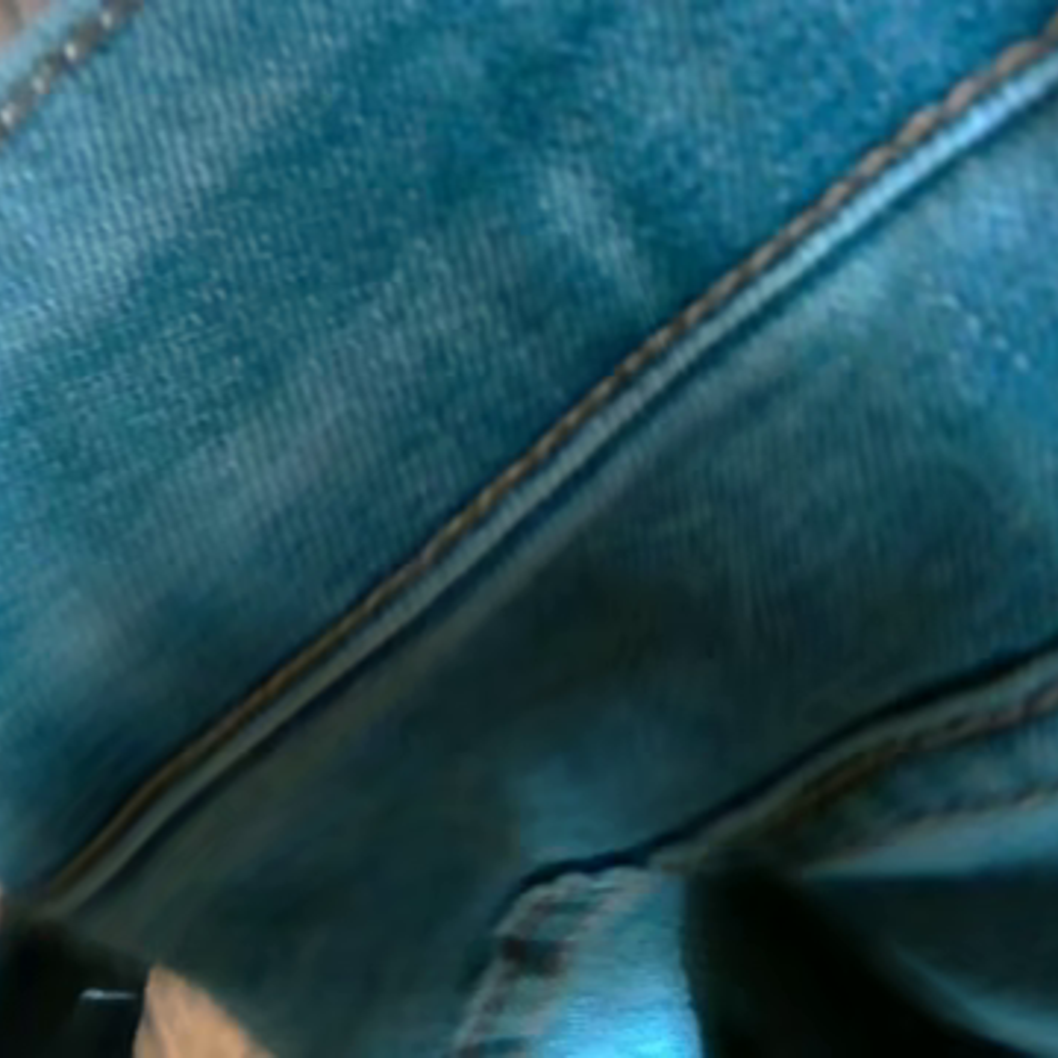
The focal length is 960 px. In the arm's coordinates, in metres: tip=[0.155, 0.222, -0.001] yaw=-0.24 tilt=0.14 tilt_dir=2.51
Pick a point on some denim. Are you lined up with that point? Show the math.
Denim: pixel (489, 459)
Going straight down, the gripper lands at: (434, 792)
Offset right in the image ≈ 0.005 m
Offset up in the image ≈ 0.039 m
Image right, in the arm's axes = (cos(yaw), sin(yaw)) = (cos(-0.24), sin(-0.24)) = (0.971, -0.238)
Image up, in the arm's axes = (-sin(yaw), cos(yaw)) = (0.238, 0.971)
Move = offset right × image right + offset up × image up = 0.005 × (0.971, -0.238) + 0.039 × (0.238, 0.971) = (0.014, 0.037) m
New position = tip + move = (0.155, 0.222) + (0.014, 0.037) = (0.169, 0.259) m
Distance to move = √(0.014² + 0.037²) = 0.040 m
Lined up (within 0.02 m)? 0.040 ≥ 0.02, so no
